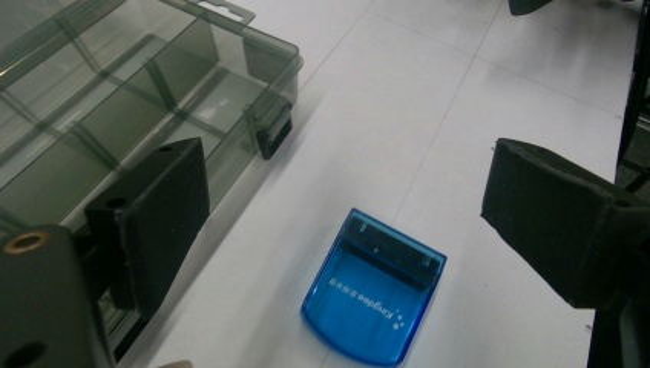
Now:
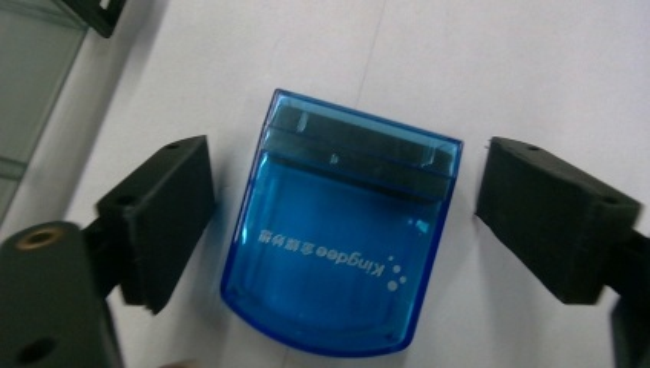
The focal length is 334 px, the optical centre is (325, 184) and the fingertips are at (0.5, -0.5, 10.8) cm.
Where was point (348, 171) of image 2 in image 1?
[382, 258]
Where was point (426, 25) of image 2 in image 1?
[440, 188]
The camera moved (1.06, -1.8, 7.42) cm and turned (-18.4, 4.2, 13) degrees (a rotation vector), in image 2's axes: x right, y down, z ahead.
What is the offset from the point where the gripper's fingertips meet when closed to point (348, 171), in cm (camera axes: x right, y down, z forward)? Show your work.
Match in image 1: (382, 258)
Lens distortion: small
Without the rotation = (382, 258) rotated by (18.4, -4.2, -13) degrees = (359, 138)
Shift in y = 138 - 171 = -33 px
Pixels from centre = 138 - 184 = -46 px
Depth = (focal length · move down - pixels from centre · move ahead) / shift = (334 · (-1.8) - (-46) · 7.42) / (-33) = (-601.2 - (-341.32)) / (-33) = -259.88 / (-33) = 7.9 cm
Right of the camera = (x - centre x) · depth / focal length = (348 - 325) · 7.9 / 334 = 0.5 cm
Down from the camera = (y - centre y) · depth / focal length = (171 - 184) · 7.9 / 334 = -0.3 cm
Offset = (right, down, depth) - fingertips = (0.5, -0.3, 7.9) - (0.5, -0.5, 10.8) = (0.0, 0.2, -2.9) cm
Would the fingertips close on that exact spot? maybe
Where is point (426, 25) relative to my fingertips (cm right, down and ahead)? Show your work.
Match in image 1: (440, 188)
Lens distortion: small, but the point shifts too little to triangulate reliably
Depth by eye ≈ 11.4 cm
Right of the camera = (x - centre x) · depth / focal length = (426 - 325) · 11.4 / 334 = 3.4 cm
Down from the camera = (y - centre y) · depth / focal length = (25 - 184) · 11.4 / 334 = -5.4 cm
Offset = (right, down, depth) - fingertips = (3.4, -5.4, 11.4) - (0.5, -0.5, 10.8) = (2.9, -4.9, 0.6) cm
Would the fingertips close on that exact spot? no
